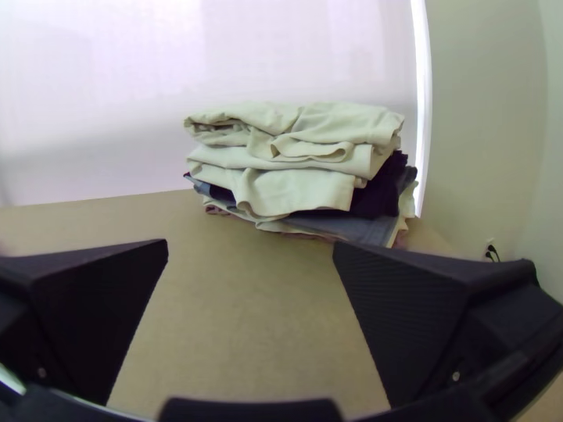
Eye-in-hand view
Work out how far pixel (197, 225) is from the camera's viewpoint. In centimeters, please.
Maybe 40.4 cm.

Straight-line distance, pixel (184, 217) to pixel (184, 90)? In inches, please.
My estimate is 11.6 in.

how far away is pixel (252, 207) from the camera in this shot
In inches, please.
The camera is 12.2 in from pixel (252, 207).

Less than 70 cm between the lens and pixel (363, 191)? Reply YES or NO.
YES

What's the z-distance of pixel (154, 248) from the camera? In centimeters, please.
Estimated at 9.0 cm.

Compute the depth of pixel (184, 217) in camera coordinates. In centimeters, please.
Roughly 42.9 cm from the viewpoint.

